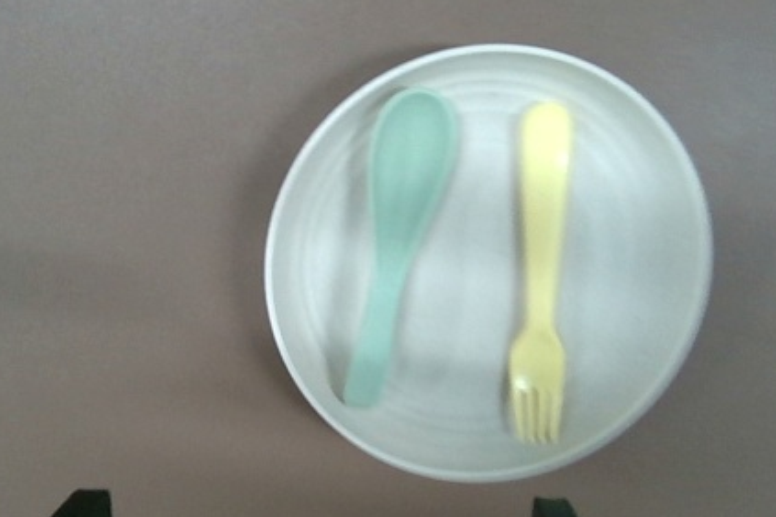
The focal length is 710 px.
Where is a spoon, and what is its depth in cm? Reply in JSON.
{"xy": [399, 233], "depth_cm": 32.2}
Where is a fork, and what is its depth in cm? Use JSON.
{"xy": [545, 272], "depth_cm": 33.3}
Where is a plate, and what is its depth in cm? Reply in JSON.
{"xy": [646, 241], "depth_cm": 33.8}
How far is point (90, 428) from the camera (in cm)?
34.4
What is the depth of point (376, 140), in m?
0.31
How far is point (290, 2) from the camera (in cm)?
30.6
